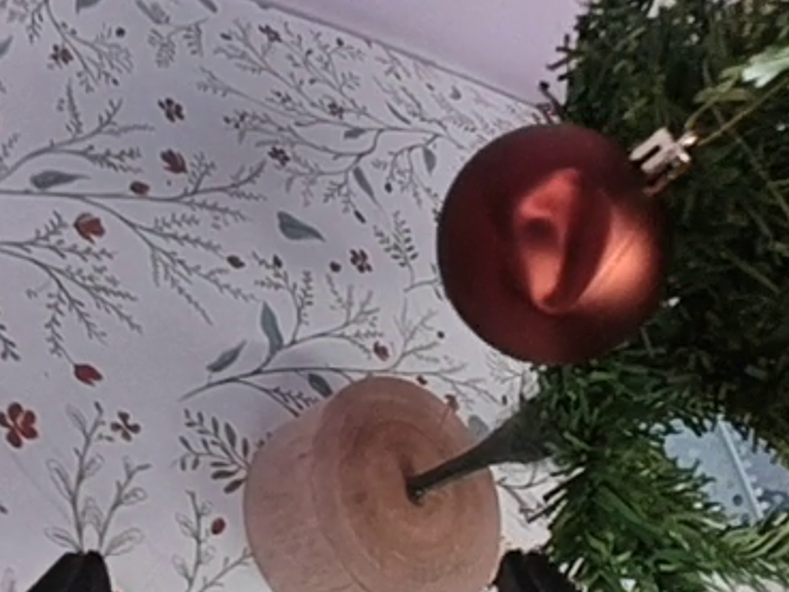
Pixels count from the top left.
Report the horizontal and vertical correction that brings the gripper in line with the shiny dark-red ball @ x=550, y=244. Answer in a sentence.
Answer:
You'd go 4.2cm right and 3.2cm up.
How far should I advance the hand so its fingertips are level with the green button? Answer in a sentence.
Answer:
There isn't a green button in this view.
